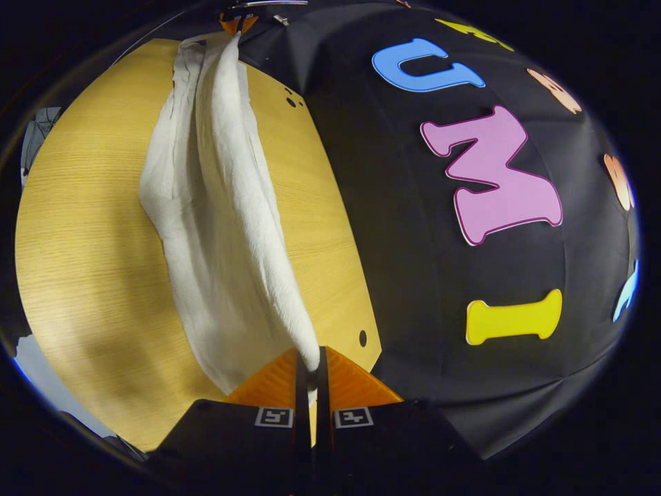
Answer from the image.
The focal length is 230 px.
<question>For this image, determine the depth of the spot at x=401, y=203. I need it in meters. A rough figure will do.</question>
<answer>0.60 meters</answer>
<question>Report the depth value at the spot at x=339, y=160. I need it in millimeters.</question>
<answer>691 millimeters</answer>
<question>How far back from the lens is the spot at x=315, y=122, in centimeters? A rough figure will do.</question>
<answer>70 centimeters</answer>
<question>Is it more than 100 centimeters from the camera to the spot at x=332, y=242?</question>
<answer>no</answer>
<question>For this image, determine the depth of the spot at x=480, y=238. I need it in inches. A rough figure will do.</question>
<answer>19 inches</answer>
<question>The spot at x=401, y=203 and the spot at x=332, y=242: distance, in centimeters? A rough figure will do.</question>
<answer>24 centimeters</answer>
